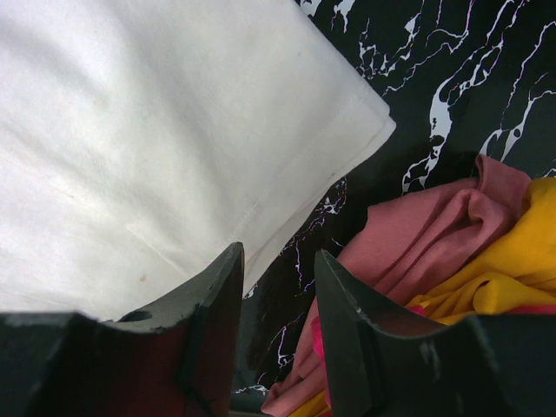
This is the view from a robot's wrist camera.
### After spinning the image a full circle, would the magenta-pink t-shirt at pixel (417, 234) lie right or left of centre?
[A] left
[B] right
B

### If someone blew on the magenta-pink t-shirt at pixel (417, 234) from the side facing the middle of the photo, which way would it drift in the image, left or right?
[A] right
[B] left
A

